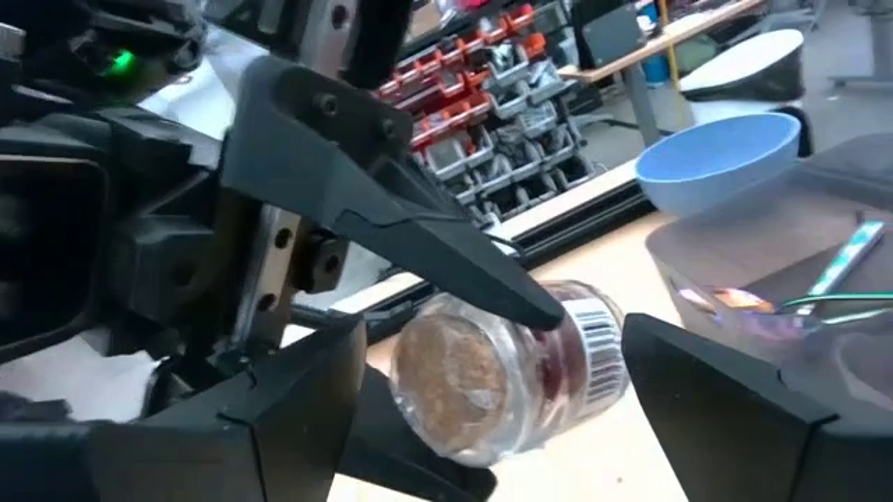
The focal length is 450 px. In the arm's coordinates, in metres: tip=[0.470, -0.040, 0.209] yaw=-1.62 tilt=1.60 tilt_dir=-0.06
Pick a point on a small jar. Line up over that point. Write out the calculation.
Small jar: pixel (505, 366)
Where the gripper would land: (492, 329)
Gap right in the picture ≈ 0.001 m
Gap up in the picture ≈ -0.019 m
Picture right, in the arm's axes = (cos(yaw), sin(yaw)) = (cos(-1.62), sin(-1.62)) = (-0.049, -0.999)
Picture up, in the arm's axes = (-sin(yaw), cos(yaw)) = (0.999, -0.049)
Move = gap right * picture right + gap up * picture up = 0.001 * (-0.049, -0.999) + (-0.019) * (0.999, -0.049) = (-0.019, 0.000) m
Goal = tip + move = (0.470, -0.040) + (-0.019, 0.000) = (0.451, -0.040) m
Distance to move = sqrt((-0.019)^2 + 0.000^2) = 0.019 m
Lined up to begin with (within 0.02 m)? 0.019 < 0.02, so yes
